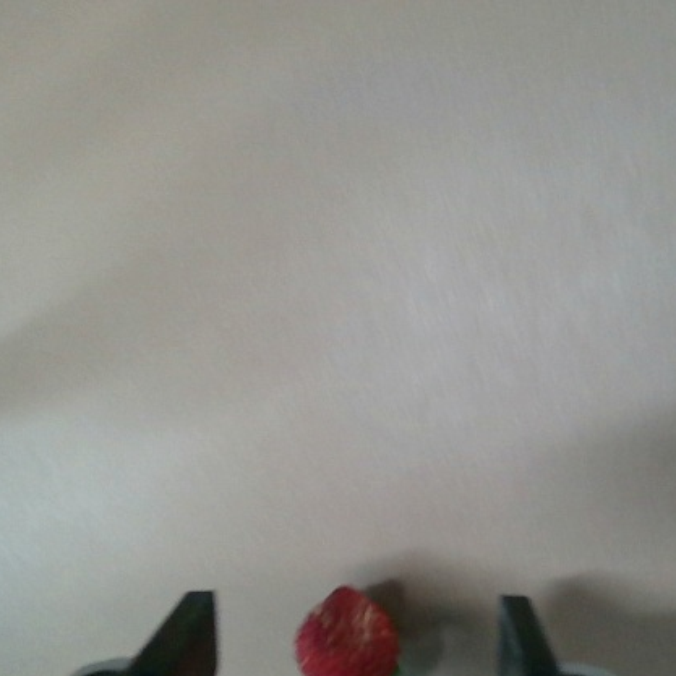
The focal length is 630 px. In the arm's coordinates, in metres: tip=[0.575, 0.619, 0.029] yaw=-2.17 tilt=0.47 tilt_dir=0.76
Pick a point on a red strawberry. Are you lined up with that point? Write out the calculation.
Red strawberry: at (346, 641)
Going straight down, the gripper lands at: (389, 600)
Gap right in the picture ≈ -0.008 m
Gap up in the picture ≈ -0.008 m
Picture right, in the arm's axes = (cos(yaw), sin(yaw)) = (cos(-2.17), sin(-2.17)) = (-0.564, -0.826)
Picture up, in the arm's axes = (-sin(yaw), cos(yaw)) = (0.826, -0.564)
Move = gap right × picture right + gap up × picture up = -0.008 × (-0.564, -0.826) + (-0.008) × (0.826, -0.564) = (-0.002, 0.011) m
New position = tip + move = (0.575, 0.619) + (-0.002, 0.011) = (0.573, 0.630) m
Distance to move = √((-0.002)² + 0.011²) = 0.011 m
Lined up (within 0.02 m)? 0.011 < 0.02, so yes
